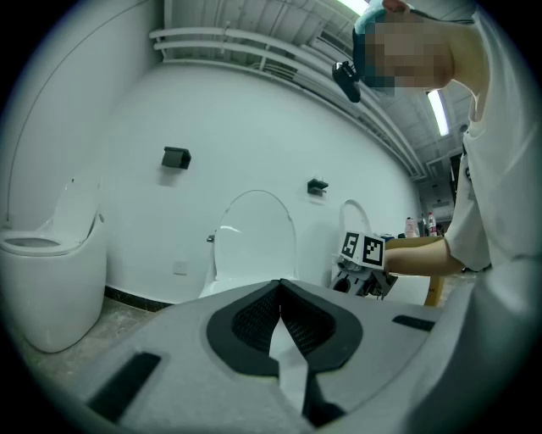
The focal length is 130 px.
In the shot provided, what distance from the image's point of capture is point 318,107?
53.72 inches

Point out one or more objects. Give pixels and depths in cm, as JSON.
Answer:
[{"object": "raised lid", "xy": [254, 234], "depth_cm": 54.8}]

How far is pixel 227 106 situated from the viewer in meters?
0.917

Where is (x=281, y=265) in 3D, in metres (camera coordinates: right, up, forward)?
(0.027, -0.216, 0.540)

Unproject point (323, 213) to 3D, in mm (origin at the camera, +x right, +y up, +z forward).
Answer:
(425, 31, 1104)

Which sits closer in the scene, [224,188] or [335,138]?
[224,188]

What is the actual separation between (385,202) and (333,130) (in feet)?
4.356

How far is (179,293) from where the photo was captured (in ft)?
2.084

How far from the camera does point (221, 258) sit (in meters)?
0.464

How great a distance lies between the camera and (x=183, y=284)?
0.657 metres

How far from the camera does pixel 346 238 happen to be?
0.883ft

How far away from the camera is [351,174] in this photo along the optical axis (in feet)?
4.432

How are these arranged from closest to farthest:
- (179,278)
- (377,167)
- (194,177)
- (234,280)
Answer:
(234,280) < (179,278) < (194,177) < (377,167)

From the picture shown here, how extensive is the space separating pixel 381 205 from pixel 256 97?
6.909ft

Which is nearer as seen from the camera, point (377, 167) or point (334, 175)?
point (334, 175)

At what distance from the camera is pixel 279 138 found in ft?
3.462

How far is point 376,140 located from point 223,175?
2.697 m

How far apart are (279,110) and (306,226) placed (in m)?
1.209
